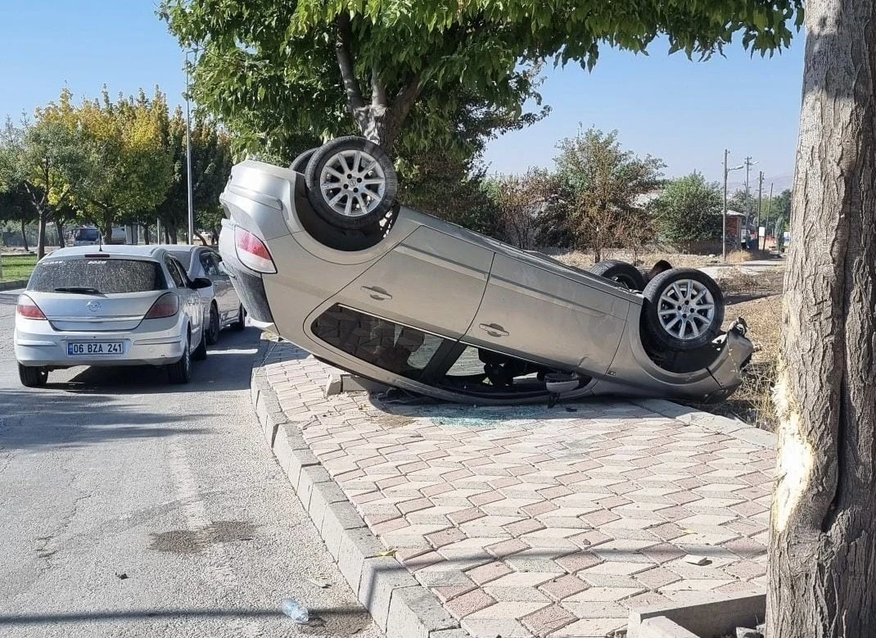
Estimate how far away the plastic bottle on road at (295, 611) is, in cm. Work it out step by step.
Endpoints: (282, 602), (309, 620)
Real size ≈ 15.4 cm
Apparent size = √((309 − 282)² + (620 − 602)²) = 32 px
Focal length ≈ 920 px
Depth = focal length × real size / apparent size = 920 × 15.4 / 32 = 442.8 cm
